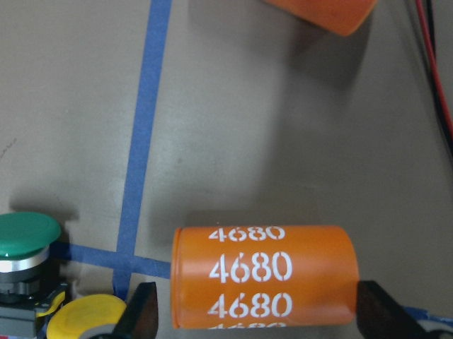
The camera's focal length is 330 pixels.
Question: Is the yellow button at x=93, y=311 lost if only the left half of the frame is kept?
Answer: no

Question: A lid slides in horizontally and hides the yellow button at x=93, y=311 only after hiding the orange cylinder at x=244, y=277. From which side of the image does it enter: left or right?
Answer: right

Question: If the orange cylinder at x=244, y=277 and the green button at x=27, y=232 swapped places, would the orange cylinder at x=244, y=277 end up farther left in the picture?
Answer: yes

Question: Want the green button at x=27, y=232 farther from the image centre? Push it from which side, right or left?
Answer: right

